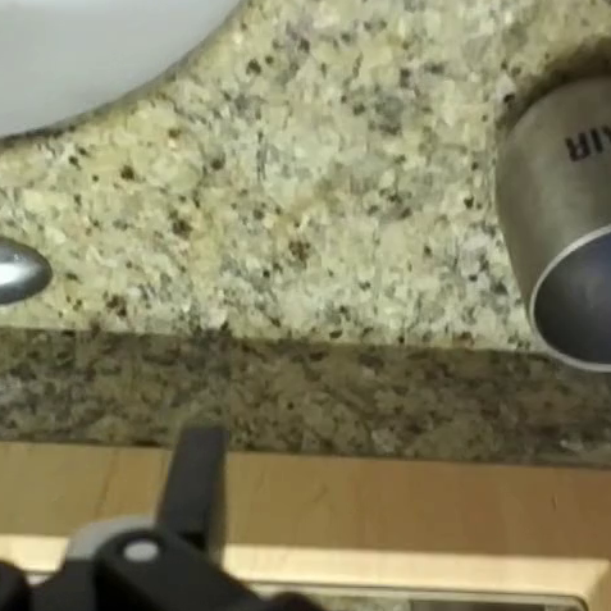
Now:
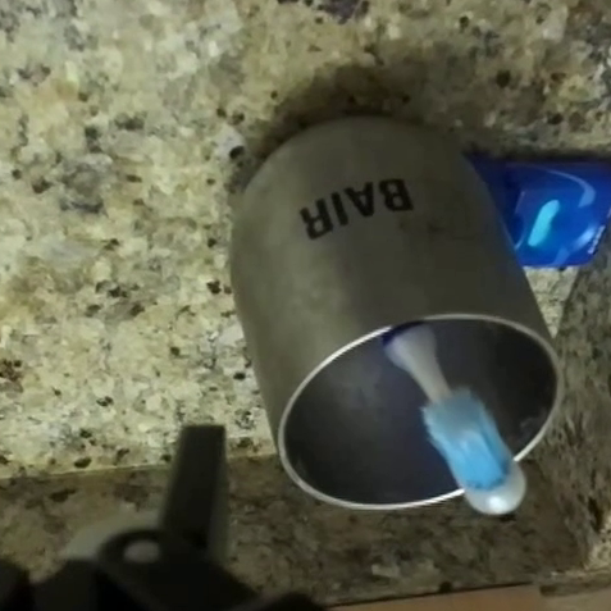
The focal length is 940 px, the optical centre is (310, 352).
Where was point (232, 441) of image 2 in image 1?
[455, 333]
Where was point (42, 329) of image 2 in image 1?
[332, 221]
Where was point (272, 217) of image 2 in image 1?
[541, 143]
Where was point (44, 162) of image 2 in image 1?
[365, 91]
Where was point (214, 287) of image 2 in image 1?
[469, 202]
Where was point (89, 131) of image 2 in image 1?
[403, 71]
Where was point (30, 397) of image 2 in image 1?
[310, 274]
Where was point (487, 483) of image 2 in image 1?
out of view
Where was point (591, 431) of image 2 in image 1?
out of view
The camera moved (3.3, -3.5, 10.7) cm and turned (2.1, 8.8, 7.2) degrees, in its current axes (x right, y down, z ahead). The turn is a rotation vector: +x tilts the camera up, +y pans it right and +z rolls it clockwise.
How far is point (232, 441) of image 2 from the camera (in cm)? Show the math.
Match in image 1: (455, 333)
Lens distortion: small
Without the rotation = (455, 333) rotated by (-2.1, -8.8, -7.2) degrees = (309, 359)
Disparity in y = 359 − 441 = -82 px
Pixels from centre = 359 − 352 = 7 px
Depth = (focal length × move down − pixels from centre × move ahead) / disparity = (940 × (-3.5) − 7 × 10.7) / (-82) = (-3290 − 74.9) / (-82) = -3364.9 / (-82) = 41.0 cm
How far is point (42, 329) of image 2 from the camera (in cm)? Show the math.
Match in image 1: (332, 221)
Lens distortion: small
Without the rotation = (332, 221) rotated by (-2.1, -8.8, -7.2) degrees = (173, 262)
Disparity in x = 173 − 42 = 131 px
Pixels from centre = 173 − 310 = -137 px
Depth = (focal length × move right − pixels from centre × move ahead) / disparity = (940 × 3.3 − (-137) × 10.7) / 131 = (3102 − (-1465.9)) / 131 = 4567.9 / 131 = 34.9 cm
